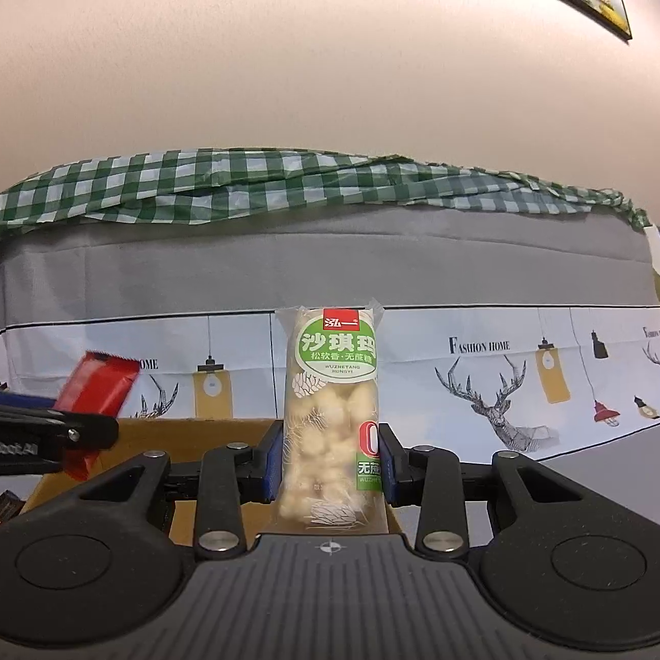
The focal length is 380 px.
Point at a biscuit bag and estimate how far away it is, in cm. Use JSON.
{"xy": [330, 463], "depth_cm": 12.5}
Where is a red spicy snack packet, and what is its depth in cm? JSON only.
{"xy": [99, 387], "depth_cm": 18.5}
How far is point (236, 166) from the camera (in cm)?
57.3
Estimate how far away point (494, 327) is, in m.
0.663
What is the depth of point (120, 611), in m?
0.036
